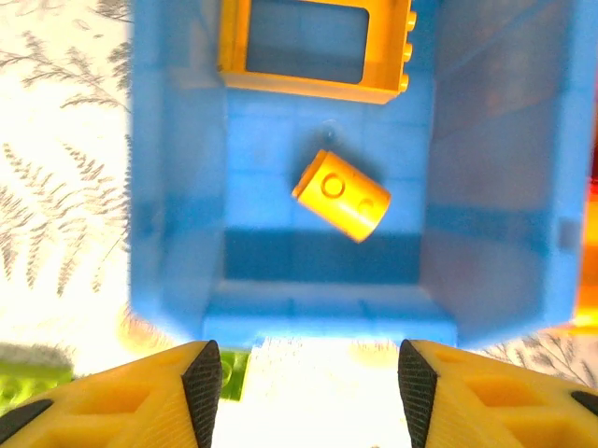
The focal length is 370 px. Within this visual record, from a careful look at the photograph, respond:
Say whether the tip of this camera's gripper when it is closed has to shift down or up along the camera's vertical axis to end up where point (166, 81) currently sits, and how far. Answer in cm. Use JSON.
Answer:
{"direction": "up", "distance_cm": 8.1}

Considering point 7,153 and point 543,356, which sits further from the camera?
point 543,356

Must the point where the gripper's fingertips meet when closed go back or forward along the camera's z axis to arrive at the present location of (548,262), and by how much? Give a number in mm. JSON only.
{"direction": "forward", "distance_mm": 32}

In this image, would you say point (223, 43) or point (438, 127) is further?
point (438, 127)

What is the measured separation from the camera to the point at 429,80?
8.80 inches

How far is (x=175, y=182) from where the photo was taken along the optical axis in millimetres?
132

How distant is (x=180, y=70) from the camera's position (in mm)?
130

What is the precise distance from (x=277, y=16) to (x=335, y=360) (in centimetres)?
21.9

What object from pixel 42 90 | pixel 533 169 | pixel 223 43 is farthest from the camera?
pixel 42 90

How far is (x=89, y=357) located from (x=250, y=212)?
0.141m

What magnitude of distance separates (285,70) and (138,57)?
0.122 metres

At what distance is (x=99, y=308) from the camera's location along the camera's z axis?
9.04 inches

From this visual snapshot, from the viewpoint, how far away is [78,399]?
0.064m

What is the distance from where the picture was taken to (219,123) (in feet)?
0.649

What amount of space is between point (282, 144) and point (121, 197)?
105mm

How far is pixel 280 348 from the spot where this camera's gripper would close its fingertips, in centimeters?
15.2

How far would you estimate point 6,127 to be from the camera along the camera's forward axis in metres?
0.218

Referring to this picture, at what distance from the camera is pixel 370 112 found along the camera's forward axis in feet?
0.733

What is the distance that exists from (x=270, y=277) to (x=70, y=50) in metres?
0.183

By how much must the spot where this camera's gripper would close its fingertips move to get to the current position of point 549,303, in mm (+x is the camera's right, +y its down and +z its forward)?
(84, -7, 31)

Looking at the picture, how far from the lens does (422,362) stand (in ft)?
0.248

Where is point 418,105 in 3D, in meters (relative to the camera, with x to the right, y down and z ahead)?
(0.072, -0.074, 0.225)

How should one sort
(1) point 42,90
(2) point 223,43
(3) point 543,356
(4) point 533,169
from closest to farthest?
(4) point 533,169 < (2) point 223,43 < (1) point 42,90 < (3) point 543,356

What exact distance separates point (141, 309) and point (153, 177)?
0.144ft

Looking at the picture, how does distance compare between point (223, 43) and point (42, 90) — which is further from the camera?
point (42, 90)

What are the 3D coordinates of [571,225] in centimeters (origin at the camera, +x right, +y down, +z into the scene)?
(9.2, 0.0, 12.3)

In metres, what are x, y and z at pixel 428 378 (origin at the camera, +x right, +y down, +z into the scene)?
(0.025, 0.031, 0.073)
